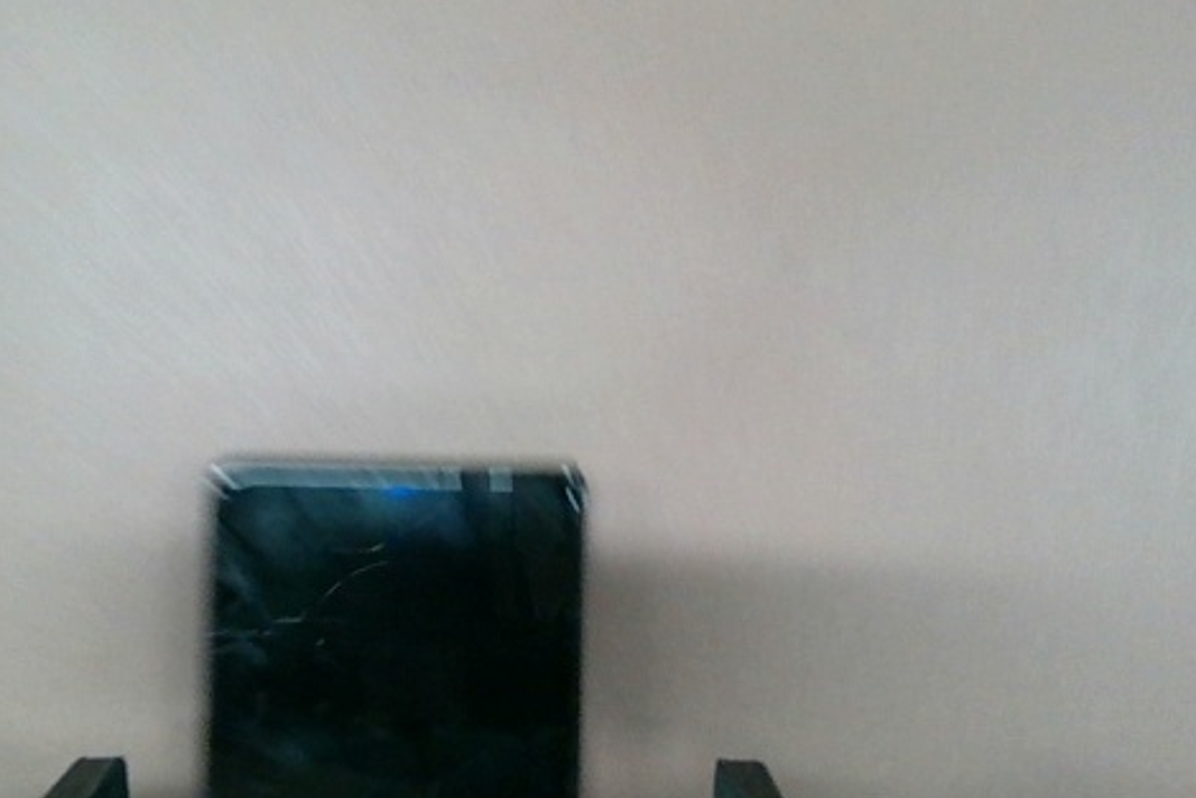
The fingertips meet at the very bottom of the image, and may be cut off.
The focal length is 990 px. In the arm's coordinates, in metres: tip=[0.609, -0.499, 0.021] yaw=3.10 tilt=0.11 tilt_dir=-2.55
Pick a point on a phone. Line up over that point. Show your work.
Phone: at (396, 732)
Where the gripper would land: (422, 782)
Offset right in the picture ≈ -0.004 m
Offset up in the picture ≈ 0.013 m
Picture right, in the arm's axes = (cos(yaw), sin(yaw)) = (cos(3.10), sin(3.10)) = (-0.999, 0.042)
Picture up, in the arm's axes = (-sin(yaw), cos(yaw)) = (-0.042, -0.999)
Move = offset right × picture right + offset up × picture up = -0.004 × (-0.999, 0.042) + 0.013 × (-0.042, -0.999) = (0.003, -0.013) m
Target = tip + move = (0.609, -0.499) + (0.003, -0.013) = (0.612, -0.512) m
Length of the move = √(0.003² + (-0.013)²) = 0.013 m
Lined up before the move (within 0.02 m)? 0.013 < 0.02, so yes
